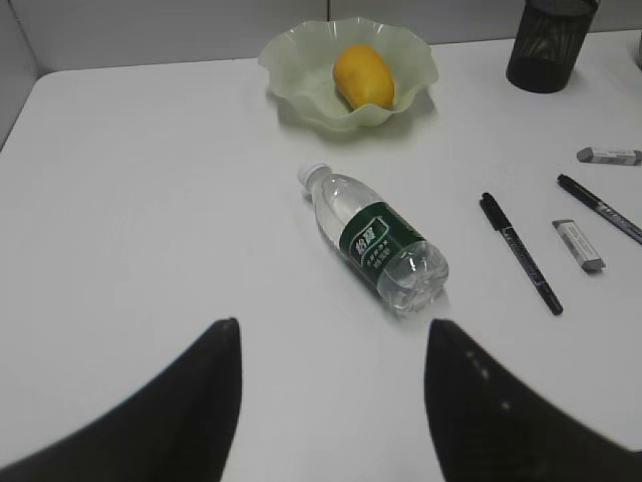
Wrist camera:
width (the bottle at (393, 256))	5.5 cm.
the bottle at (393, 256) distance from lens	38.5 cm.
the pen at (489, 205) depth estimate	48.3 cm.
